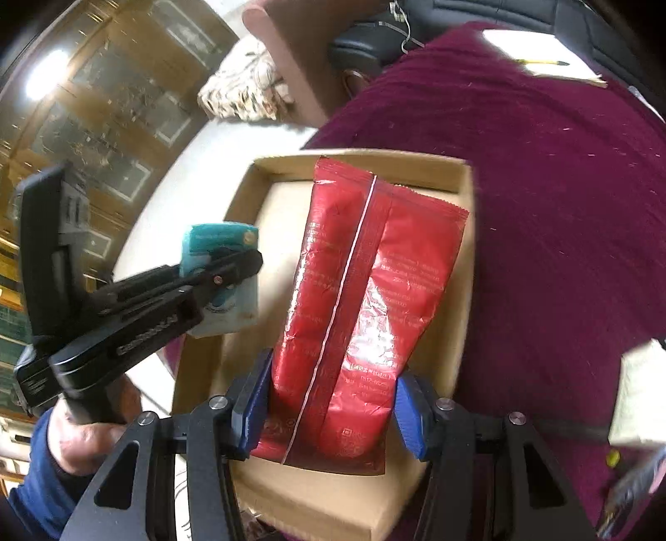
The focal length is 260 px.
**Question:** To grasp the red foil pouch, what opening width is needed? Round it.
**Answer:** about 5 cm

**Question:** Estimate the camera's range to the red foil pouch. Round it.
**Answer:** about 9 cm

